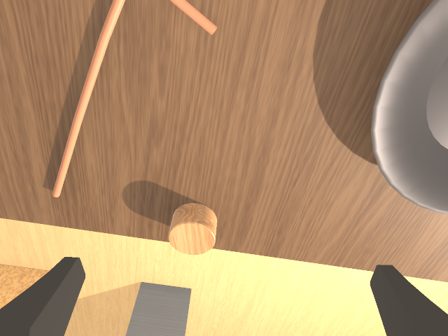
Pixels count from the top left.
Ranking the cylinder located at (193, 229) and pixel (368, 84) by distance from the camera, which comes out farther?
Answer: the cylinder located at (193, 229)
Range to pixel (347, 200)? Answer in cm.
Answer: approx. 24.2 centimeters
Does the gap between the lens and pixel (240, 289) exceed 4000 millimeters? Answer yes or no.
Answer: no
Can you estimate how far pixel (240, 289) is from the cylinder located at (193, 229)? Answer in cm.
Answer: approx. 166.4 centimeters
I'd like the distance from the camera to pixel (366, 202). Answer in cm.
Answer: approx. 24.3 centimeters
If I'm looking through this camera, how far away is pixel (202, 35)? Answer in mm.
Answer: approx. 179 millimeters
